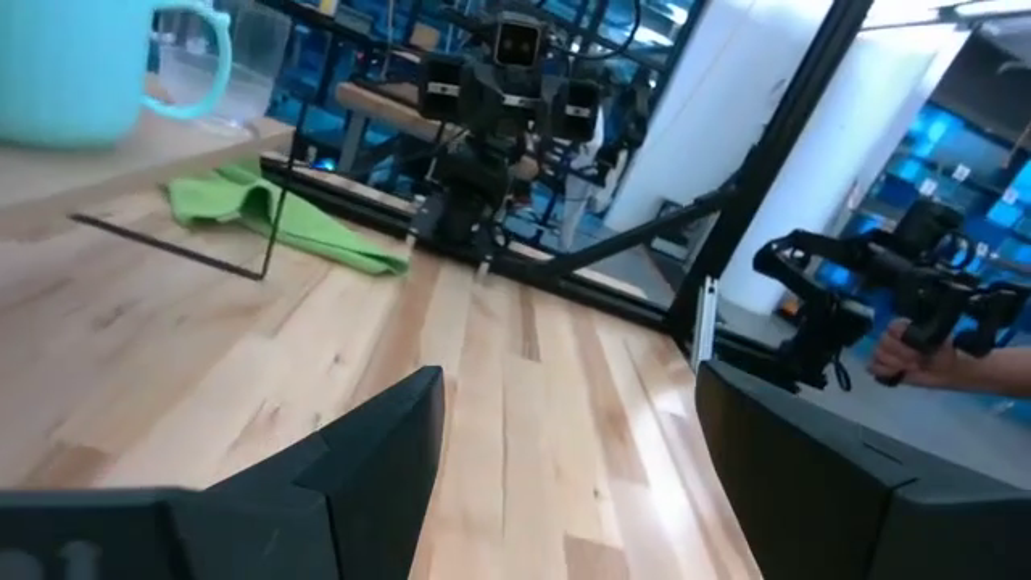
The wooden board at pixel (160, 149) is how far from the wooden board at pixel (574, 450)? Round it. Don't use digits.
Thirty-six centimetres

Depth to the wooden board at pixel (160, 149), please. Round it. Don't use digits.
Twenty-eight centimetres

